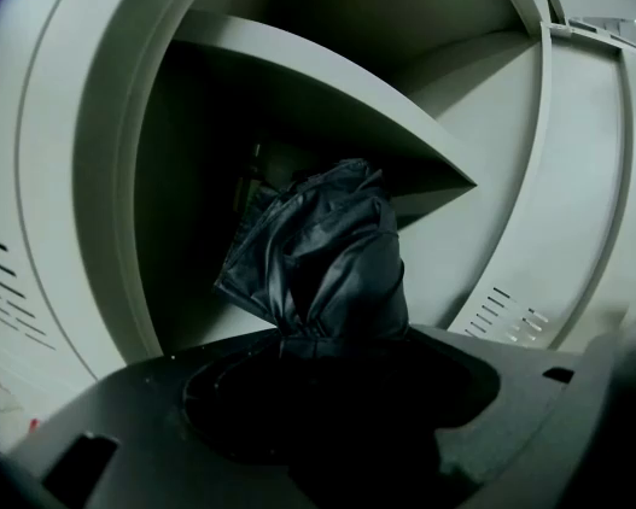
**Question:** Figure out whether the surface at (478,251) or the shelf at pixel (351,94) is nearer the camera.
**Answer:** The shelf at pixel (351,94)

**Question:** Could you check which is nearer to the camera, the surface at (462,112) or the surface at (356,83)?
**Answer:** The surface at (356,83)

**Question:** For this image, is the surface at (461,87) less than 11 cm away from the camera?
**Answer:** No

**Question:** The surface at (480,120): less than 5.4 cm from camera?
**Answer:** No

